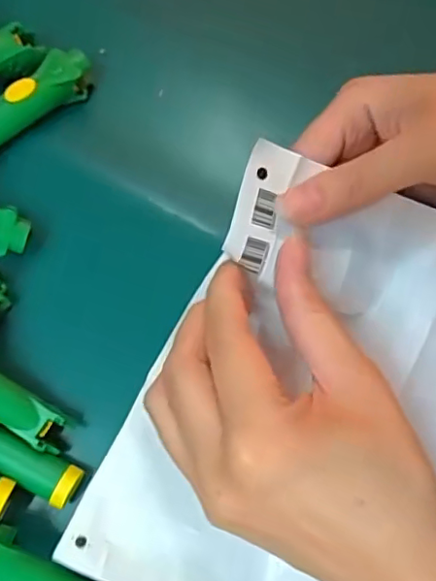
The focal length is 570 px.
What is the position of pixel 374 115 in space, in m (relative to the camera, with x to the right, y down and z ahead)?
(0.064, -0.071, 0.241)

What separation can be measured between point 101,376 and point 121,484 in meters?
0.067

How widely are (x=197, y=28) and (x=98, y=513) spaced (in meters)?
0.523

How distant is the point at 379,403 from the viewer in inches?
7.86

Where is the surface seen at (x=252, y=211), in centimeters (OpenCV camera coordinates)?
(1.4, -3.1, 23.1)

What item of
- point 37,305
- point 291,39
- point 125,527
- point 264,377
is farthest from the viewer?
point 291,39

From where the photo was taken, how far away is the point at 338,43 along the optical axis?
0.613 meters

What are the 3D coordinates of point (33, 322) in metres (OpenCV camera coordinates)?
(-0.093, 0.016, 0.284)

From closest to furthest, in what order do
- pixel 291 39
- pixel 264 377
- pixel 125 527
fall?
pixel 264 377, pixel 125 527, pixel 291 39

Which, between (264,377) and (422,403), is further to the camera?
(422,403)

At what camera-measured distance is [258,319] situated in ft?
0.833

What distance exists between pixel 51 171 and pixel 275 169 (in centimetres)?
13.5

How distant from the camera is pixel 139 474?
24.1 cm

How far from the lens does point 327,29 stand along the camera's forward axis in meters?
0.599

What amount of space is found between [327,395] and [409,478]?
0.038m

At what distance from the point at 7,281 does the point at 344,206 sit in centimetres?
16.5

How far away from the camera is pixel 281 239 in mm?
234

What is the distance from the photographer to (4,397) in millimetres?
249

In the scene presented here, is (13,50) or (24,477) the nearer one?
(24,477)

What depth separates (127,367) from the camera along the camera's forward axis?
299 millimetres

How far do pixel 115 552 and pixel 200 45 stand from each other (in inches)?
21.29

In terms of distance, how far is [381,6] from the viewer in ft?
1.850

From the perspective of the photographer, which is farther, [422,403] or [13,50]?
[13,50]
